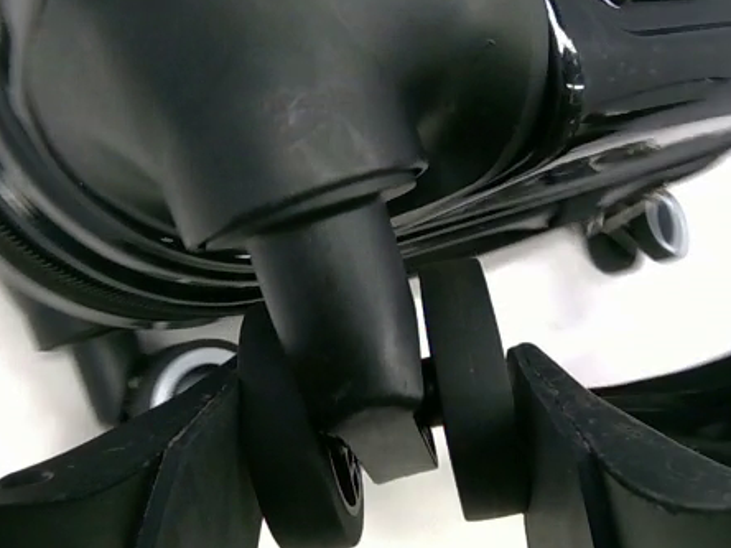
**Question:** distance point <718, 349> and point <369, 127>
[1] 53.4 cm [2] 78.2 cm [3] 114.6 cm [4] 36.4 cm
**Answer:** [1] 53.4 cm

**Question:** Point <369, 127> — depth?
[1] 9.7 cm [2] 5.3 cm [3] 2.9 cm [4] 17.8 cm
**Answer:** [1] 9.7 cm

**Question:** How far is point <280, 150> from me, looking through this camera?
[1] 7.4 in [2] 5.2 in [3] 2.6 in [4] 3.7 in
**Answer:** [4] 3.7 in

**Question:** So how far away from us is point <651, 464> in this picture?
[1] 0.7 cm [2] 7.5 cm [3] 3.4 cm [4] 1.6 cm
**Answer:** [2] 7.5 cm

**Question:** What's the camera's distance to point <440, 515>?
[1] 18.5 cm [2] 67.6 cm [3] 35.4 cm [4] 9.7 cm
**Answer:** [3] 35.4 cm

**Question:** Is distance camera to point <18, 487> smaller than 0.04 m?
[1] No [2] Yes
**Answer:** [1] No

